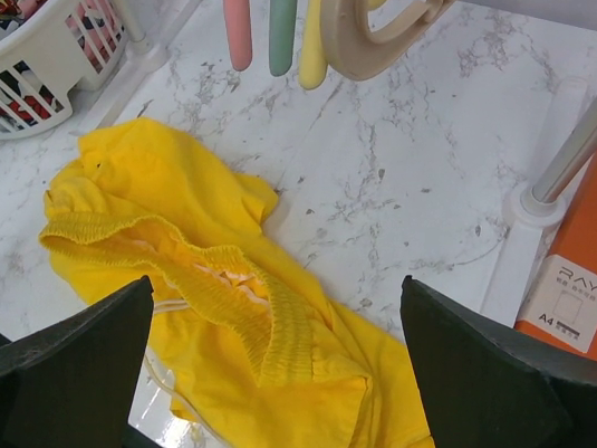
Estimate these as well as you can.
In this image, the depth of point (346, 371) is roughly 15.5 inches.
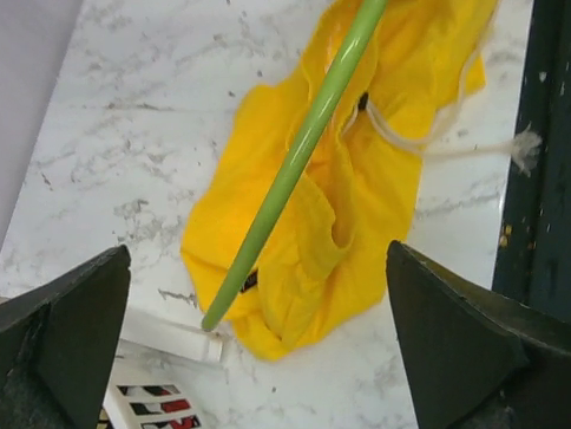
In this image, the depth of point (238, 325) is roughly 19.4 inches.
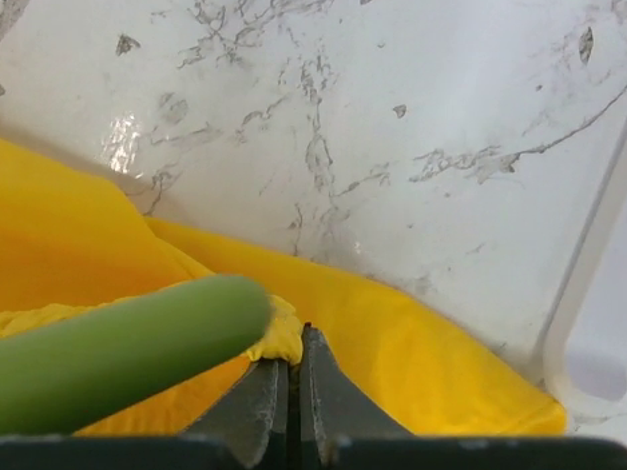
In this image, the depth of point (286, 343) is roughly 4.8 inches.
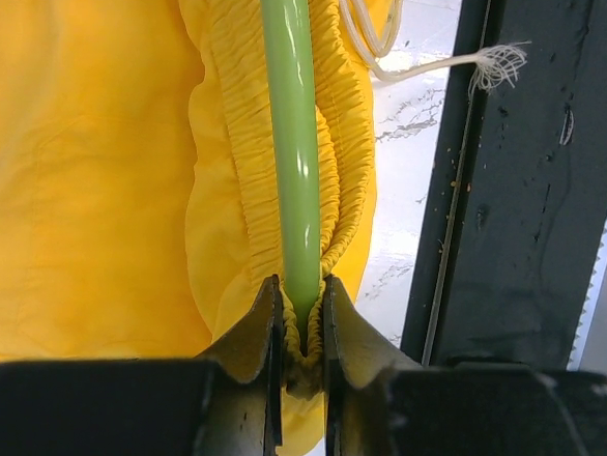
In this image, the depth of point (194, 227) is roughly 8.6 inches.
